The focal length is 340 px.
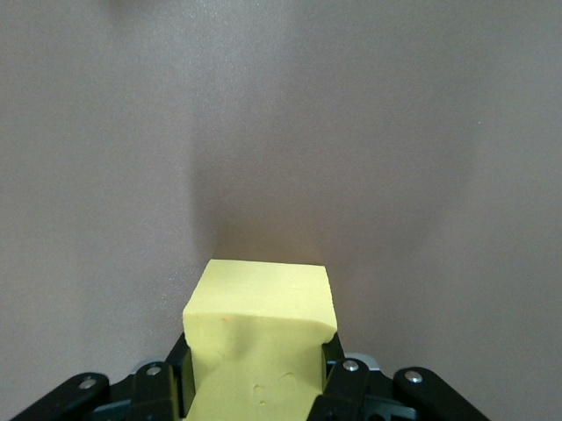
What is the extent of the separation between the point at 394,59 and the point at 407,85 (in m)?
0.014

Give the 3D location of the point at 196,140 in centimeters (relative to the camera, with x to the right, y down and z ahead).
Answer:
(-4.4, -3.6, 17.0)

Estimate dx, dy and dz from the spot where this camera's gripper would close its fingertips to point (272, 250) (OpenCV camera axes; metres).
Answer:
(0.005, -0.039, 0.020)

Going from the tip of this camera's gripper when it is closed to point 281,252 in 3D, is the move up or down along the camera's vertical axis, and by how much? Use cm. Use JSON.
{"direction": "up", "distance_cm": 3.8}

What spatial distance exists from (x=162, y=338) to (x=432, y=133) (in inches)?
7.18

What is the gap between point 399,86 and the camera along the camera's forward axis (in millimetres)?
168

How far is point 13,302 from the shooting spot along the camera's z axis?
0.600ft

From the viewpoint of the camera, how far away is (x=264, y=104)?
16.8 cm

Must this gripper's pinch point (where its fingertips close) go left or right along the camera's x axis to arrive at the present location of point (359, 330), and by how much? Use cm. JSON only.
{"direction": "right", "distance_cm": 5.5}

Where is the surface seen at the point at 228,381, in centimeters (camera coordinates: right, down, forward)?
(-2.0, 6.4, 12.7)

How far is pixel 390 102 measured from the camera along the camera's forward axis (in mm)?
169

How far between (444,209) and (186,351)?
145mm

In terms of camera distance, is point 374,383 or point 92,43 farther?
point 92,43

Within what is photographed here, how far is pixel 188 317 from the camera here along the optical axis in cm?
12.4

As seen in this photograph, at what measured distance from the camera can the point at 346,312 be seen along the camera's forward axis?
19.2 cm

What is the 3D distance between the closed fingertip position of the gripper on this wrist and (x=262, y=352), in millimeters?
40

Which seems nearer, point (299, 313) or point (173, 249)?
point (299, 313)

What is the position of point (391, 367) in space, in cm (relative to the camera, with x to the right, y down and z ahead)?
(6.4, 9.2, 20.0)

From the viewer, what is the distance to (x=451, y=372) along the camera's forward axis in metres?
0.203

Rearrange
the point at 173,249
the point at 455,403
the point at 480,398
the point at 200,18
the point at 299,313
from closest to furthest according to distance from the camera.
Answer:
the point at 455,403 < the point at 299,313 < the point at 200,18 < the point at 173,249 < the point at 480,398

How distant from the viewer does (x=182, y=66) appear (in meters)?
0.163

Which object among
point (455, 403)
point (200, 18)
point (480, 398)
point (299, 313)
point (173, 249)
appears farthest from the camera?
point (480, 398)

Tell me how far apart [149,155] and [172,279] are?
0.218 ft

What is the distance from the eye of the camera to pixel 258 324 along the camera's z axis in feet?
0.404

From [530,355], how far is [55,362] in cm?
27.7

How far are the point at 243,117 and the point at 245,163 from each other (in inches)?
0.91

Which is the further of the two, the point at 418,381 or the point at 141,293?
the point at 141,293
